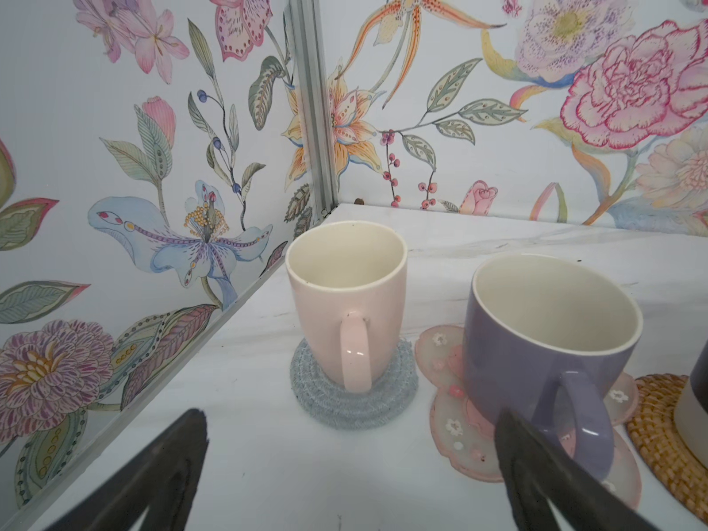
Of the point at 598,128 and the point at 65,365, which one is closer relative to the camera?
the point at 65,365

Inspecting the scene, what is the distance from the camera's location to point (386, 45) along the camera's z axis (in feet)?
1.458

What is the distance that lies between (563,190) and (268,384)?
48.1cm

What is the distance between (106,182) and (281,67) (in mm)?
296

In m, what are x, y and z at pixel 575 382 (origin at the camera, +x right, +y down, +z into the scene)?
(0.107, 0.053, 0.146)

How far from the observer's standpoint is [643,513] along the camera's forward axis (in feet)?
0.550

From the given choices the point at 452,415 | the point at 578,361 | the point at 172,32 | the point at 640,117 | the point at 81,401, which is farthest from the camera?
the point at 640,117

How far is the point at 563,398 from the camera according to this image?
155mm

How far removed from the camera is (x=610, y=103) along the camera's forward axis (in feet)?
1.274

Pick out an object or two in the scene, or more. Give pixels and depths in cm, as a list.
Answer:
- grey knitted coaster [353, 409]: 22.2 cm
- cream-pink mug [346, 294]: 16.6 cm

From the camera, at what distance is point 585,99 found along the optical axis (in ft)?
1.295

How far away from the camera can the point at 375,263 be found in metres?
0.228

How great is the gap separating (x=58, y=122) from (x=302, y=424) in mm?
280

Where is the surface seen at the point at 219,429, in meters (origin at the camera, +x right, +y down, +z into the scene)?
(-0.099, 0.113, 0.221)

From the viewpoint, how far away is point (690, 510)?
0.168 meters

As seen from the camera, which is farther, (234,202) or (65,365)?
(234,202)

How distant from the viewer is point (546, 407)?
6.52 inches

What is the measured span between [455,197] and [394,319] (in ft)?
1.253
